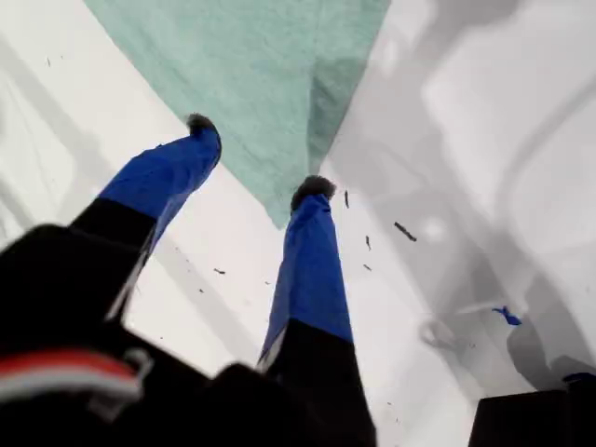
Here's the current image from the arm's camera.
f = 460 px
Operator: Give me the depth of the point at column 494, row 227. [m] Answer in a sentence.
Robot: Its depth is about 0.208 metres.
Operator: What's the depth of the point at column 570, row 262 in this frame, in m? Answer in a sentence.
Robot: It's 0.195 metres away.
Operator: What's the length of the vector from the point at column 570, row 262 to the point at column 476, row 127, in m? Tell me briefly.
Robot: 0.069 metres or so.
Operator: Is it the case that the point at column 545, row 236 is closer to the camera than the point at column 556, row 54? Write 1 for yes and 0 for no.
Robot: 0
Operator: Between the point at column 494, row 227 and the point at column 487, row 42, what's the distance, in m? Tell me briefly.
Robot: Approximately 0.079 metres.
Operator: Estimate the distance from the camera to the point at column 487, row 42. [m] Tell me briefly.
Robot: Somewhere near 0.181 metres.
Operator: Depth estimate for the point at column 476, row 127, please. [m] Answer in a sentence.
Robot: It's 0.196 metres away.
